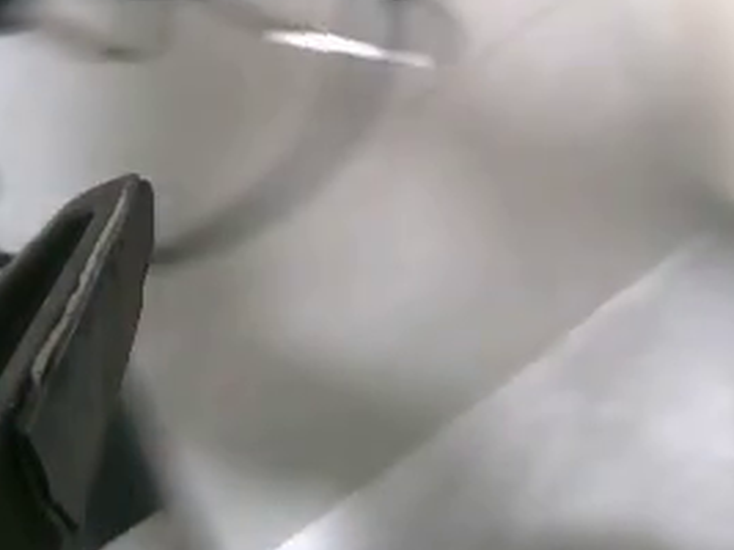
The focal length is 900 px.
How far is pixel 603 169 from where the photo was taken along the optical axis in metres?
0.917

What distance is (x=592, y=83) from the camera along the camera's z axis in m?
0.847

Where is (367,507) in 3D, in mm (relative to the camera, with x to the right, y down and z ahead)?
(3, 261, 1028)

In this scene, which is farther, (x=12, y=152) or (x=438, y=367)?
(x=438, y=367)

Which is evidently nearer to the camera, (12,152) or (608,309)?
(12,152)

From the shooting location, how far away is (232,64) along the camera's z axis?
2.324ft

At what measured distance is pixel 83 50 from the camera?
0.665m

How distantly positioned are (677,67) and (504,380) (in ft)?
1.329

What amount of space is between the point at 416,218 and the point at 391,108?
0.126m

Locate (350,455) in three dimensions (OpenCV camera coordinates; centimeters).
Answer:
(-1.6, 20.0, 101.6)

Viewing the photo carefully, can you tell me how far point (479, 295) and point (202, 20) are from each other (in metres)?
0.425

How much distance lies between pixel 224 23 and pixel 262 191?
15.7cm

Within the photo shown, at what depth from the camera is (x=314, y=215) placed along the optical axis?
82.1 cm

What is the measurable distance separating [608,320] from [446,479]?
10.12 inches

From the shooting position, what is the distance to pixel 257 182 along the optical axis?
0.779 metres

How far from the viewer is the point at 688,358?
0.939 m

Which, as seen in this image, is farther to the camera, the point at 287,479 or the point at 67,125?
the point at 287,479

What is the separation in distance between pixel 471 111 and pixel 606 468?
391 mm

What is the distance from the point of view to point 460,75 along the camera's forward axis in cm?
78.7

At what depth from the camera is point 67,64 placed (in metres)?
0.668

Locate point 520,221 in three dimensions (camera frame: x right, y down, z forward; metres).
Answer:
(0.160, -0.056, 0.914)
